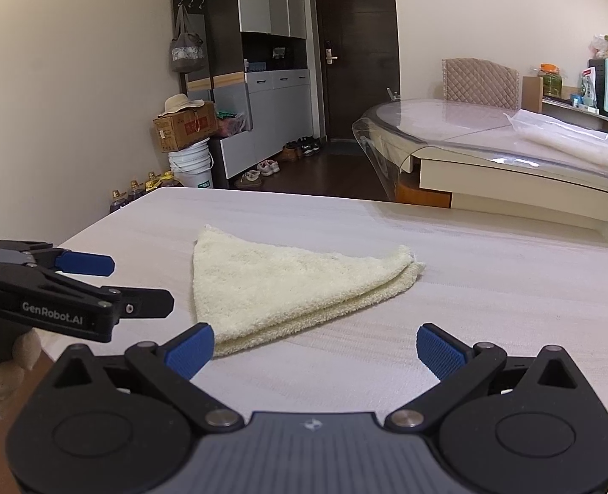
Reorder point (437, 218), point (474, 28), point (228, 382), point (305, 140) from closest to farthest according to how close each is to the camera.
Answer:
point (228, 382)
point (437, 218)
point (474, 28)
point (305, 140)

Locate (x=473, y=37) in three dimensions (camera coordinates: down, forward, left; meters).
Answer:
(-1.175, 1.267, -0.926)

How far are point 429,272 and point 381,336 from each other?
0.096 meters

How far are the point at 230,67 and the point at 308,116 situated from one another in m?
1.250

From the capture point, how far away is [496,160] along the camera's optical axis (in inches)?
12.89

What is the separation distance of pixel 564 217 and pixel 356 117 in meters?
3.299

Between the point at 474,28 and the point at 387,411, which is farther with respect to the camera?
the point at 474,28

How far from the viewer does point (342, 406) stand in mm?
173

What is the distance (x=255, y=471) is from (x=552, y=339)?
10.00 inches

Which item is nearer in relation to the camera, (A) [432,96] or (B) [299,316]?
(B) [299,316]

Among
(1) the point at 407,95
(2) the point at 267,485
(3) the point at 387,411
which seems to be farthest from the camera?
(1) the point at 407,95

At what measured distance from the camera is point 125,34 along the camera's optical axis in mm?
1490

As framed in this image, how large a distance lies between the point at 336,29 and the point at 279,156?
167.0 cm

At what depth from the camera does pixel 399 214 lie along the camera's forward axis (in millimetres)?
397

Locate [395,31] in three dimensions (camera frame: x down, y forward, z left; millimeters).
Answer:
(-2255, 2613, -925)

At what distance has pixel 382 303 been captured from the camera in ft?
0.830

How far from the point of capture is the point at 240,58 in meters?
2.185

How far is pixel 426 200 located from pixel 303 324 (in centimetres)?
28.0

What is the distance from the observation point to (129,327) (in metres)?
0.247

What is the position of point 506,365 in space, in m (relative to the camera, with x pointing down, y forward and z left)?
(0.034, 0.073, -0.059)

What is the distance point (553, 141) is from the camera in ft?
1.113

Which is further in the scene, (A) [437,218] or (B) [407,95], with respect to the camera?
(B) [407,95]

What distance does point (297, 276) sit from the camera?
27.1 centimetres
